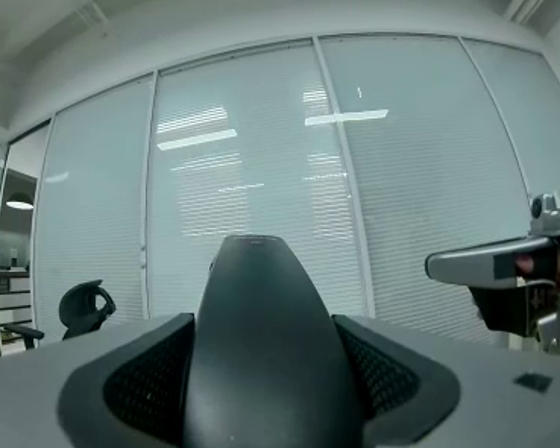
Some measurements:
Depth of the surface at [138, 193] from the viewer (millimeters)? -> 1139 millimeters
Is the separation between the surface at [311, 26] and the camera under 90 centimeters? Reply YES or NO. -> NO
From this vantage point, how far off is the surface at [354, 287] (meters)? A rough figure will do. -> 1.00 meters
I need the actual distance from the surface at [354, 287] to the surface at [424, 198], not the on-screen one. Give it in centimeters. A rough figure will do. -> 56 centimeters
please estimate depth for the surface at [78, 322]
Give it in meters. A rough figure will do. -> 0.59 meters
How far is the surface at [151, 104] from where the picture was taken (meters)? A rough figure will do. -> 1.20 meters
